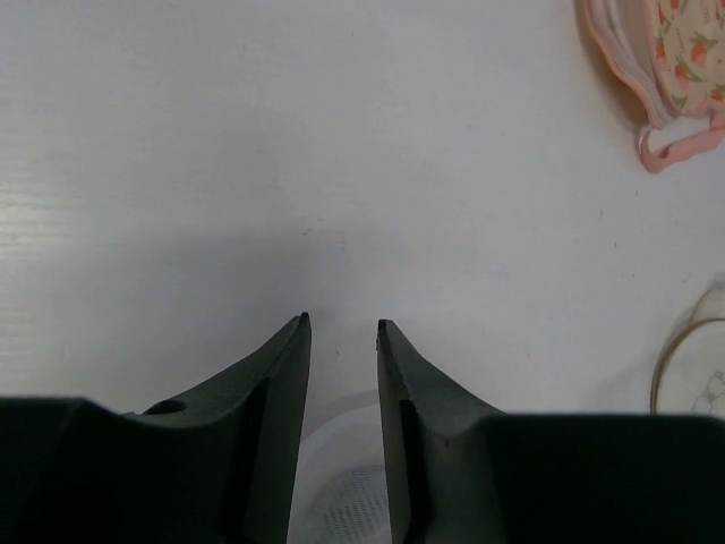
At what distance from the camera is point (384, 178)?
25.2 cm

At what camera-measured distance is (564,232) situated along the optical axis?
34.5 centimetres

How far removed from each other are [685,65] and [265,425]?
0.481 metres

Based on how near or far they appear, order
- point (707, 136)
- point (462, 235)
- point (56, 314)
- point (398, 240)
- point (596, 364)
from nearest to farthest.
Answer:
1. point (56, 314)
2. point (398, 240)
3. point (462, 235)
4. point (596, 364)
5. point (707, 136)

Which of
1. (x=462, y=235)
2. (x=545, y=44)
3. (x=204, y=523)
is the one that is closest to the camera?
(x=204, y=523)

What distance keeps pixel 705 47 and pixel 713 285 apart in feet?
0.835

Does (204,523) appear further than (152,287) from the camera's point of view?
No

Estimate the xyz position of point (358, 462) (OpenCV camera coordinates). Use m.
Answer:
(-0.001, 0.106, 0.249)

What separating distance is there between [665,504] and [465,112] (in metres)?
0.284

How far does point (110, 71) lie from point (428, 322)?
0.673 ft

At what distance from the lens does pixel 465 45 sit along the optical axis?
11.07 inches

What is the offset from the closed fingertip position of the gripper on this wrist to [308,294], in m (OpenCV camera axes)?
(-0.021, -0.008, 0.079)

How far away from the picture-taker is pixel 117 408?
0.183m

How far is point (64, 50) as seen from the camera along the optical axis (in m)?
0.169

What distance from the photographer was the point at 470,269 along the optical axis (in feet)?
0.955

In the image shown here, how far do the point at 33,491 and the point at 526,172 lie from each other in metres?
0.333

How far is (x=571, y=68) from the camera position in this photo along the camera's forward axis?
0.342m

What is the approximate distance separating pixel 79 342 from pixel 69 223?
0.155 feet

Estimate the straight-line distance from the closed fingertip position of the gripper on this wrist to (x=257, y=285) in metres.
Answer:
0.079

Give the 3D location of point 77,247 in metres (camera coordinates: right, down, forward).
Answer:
(-0.112, -0.011, 0.173)

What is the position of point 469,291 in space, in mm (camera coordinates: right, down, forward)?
(71, 11, 291)

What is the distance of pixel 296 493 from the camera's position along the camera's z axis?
0.227 m

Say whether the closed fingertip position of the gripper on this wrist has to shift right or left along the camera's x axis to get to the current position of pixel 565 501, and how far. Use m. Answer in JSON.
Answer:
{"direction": "right", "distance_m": 0.020}

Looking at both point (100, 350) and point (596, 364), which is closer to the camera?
point (100, 350)

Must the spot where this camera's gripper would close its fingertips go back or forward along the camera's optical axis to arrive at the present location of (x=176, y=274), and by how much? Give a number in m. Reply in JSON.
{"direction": "forward", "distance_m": 0.044}

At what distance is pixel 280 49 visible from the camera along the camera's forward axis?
21.6cm

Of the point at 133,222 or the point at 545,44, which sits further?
the point at 545,44
